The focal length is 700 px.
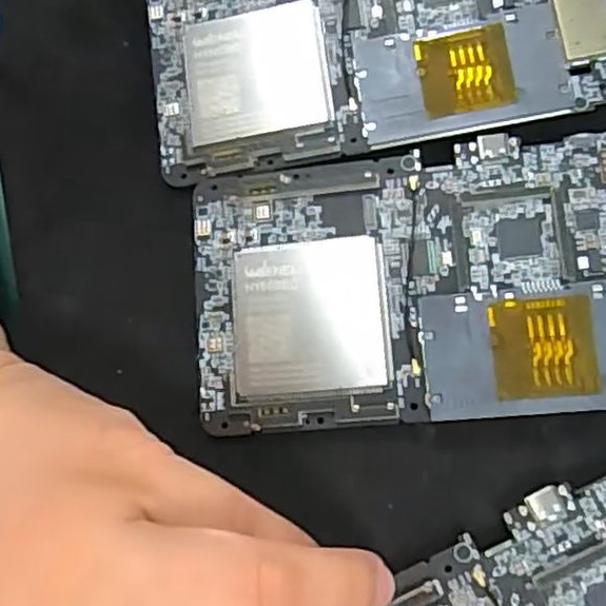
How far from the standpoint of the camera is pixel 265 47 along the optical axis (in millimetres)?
206

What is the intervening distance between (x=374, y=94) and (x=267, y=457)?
105 millimetres

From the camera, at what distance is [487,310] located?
0.596 feet

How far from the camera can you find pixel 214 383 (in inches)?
7.70

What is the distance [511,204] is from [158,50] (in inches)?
4.64

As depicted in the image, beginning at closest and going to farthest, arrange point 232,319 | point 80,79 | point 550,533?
point 550,533, point 232,319, point 80,79

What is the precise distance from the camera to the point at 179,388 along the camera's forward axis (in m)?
0.197

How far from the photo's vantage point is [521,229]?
186 mm

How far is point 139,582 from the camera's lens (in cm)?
13.9

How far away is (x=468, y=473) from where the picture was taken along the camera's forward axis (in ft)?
0.615

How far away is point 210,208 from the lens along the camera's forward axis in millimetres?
202

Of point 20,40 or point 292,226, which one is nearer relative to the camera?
point 292,226

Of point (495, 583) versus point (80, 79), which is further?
point (80, 79)

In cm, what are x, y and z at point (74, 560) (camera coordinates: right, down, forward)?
(-4.3, 4.8, 13.8)

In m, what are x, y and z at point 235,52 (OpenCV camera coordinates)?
(-0.020, -0.076, 0.206)

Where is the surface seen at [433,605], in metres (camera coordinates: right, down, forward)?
(0.032, 0.074, 0.178)

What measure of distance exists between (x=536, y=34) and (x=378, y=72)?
0.147ft

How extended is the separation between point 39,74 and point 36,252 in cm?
6.1

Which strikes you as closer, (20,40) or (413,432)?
(413,432)

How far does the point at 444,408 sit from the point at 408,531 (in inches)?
1.34

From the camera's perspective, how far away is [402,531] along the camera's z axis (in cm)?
18.7

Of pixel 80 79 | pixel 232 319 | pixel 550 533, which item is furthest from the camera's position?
pixel 80 79
